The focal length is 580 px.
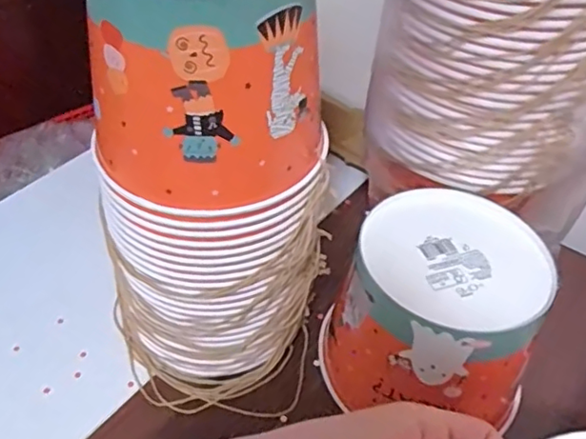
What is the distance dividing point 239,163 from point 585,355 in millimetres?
417

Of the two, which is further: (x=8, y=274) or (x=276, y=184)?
(x=8, y=274)

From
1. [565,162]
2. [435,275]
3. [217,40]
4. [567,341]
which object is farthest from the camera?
[567,341]

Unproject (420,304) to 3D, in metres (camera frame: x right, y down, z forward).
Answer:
(0.083, 0.055, 0.391)

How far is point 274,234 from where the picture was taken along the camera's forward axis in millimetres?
388

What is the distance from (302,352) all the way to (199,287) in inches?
5.48

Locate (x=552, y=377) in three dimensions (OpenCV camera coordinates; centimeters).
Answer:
(24.3, 14.8, 57.8)

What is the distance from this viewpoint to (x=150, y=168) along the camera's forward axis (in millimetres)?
341

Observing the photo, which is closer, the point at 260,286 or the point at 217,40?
the point at 217,40

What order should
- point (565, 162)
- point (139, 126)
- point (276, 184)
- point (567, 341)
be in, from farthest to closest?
point (567, 341) > point (565, 162) > point (276, 184) > point (139, 126)

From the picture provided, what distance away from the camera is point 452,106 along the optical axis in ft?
1.39

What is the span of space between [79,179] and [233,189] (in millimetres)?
336

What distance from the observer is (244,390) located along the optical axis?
18.82 inches

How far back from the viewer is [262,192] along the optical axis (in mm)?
361

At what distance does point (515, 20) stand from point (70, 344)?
42.3 cm

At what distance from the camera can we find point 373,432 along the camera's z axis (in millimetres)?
278

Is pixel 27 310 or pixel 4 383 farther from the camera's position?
pixel 27 310

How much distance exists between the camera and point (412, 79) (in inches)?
16.95

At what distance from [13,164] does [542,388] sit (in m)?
0.80

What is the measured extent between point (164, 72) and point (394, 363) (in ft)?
0.82

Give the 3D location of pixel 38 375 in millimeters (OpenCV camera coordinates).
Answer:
(-211, 130, 471)

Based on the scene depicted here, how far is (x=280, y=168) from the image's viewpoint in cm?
36.1

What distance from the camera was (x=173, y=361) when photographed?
0.48 m
